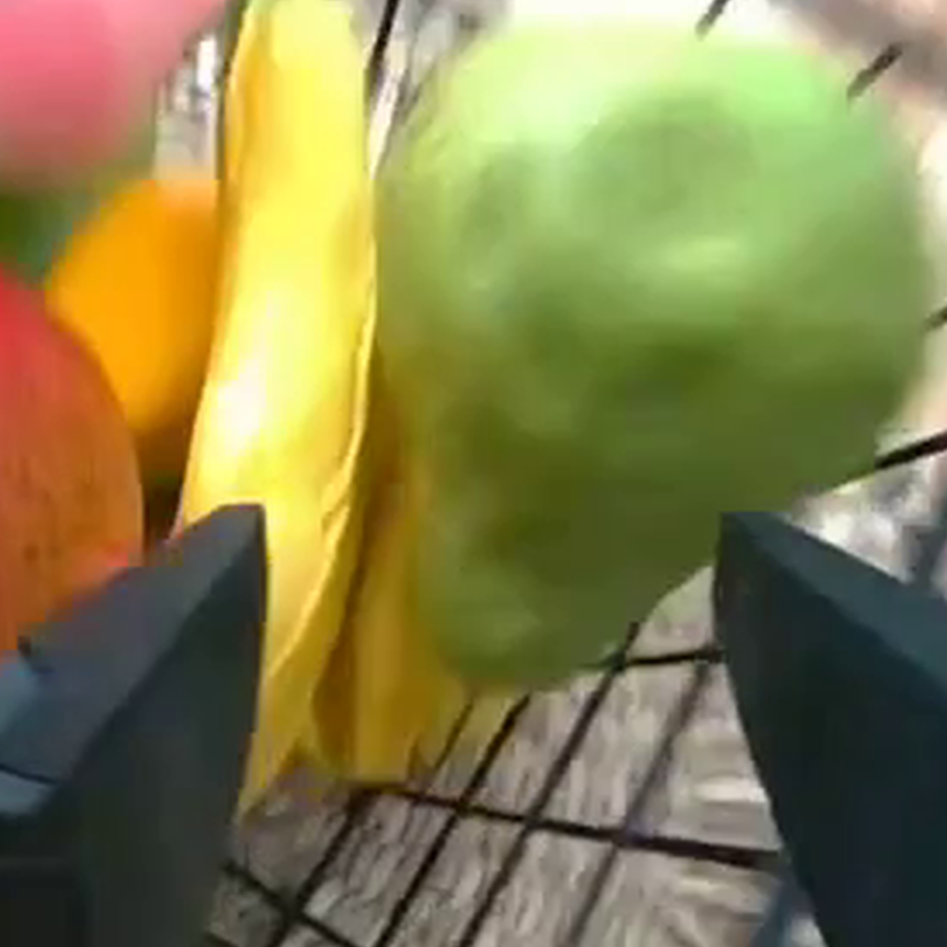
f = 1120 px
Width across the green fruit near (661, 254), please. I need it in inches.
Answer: 2.3 in wide.
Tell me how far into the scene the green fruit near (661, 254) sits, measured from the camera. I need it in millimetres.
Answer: The green fruit near (661, 254) sits about 102 mm away.
